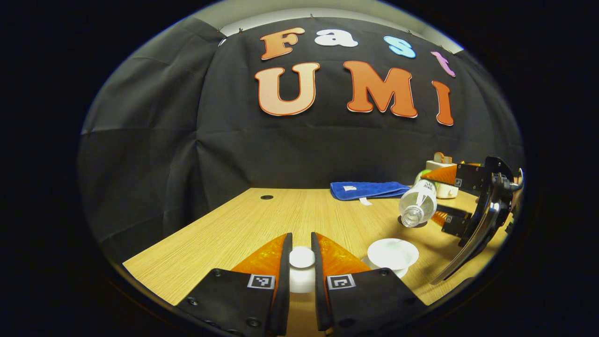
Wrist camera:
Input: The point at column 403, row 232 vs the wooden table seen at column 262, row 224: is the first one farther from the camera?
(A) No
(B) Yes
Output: A
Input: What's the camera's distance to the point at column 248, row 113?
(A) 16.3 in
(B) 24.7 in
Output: B
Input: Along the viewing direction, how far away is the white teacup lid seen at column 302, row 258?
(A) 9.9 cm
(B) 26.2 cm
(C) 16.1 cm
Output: A
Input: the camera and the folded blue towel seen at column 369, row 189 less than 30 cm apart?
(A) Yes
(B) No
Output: B
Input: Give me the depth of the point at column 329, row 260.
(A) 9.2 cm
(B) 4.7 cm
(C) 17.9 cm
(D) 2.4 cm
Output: A
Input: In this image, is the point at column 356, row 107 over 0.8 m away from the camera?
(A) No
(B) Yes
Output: A
